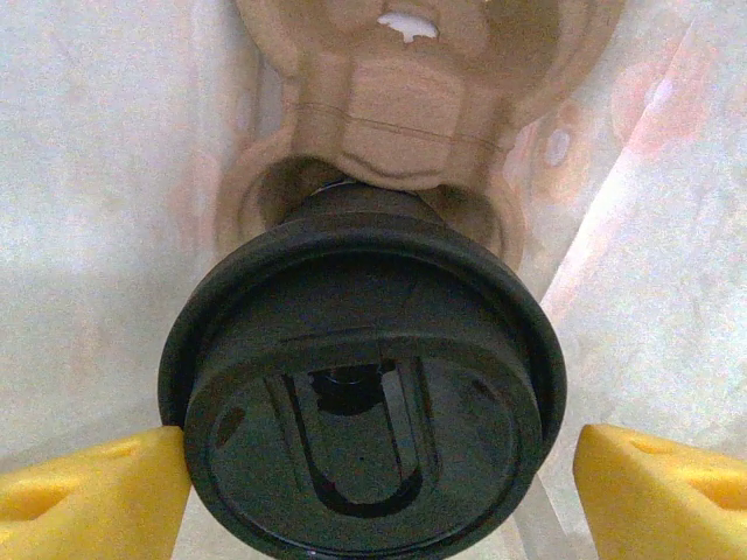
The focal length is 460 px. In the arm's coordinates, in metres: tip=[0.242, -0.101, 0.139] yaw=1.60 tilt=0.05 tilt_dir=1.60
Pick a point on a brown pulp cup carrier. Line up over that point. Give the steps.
Brown pulp cup carrier: pixel (424, 116)
Spot straight below the gripper: (381, 450)
Gap right in the image ≈ 0.019 m
Gap up in the image ≈ 0.056 m
Image right, in the arm's axes = (cos(yaw), sin(yaw)) = (cos(1.60), sin(1.60)) = (-0.029, 1.000)
Image up, in the arm's axes = (-sin(yaw), cos(yaw)) = (-1.000, -0.029)
Move = gap right × image right + gap up × image up = 0.019 × (-0.029, 1.000) + 0.056 × (-1.000, -0.029) = (-0.057, 0.017) m
New position = tip + move = (0.242, -0.101) + (-0.057, 0.017) = (0.185, -0.084) m
Distance to move = √((-0.057)² + 0.017²) = 0.059 m
Lined up before moving (within 0.02 m)? 0.059 ≥ 0.02, so no
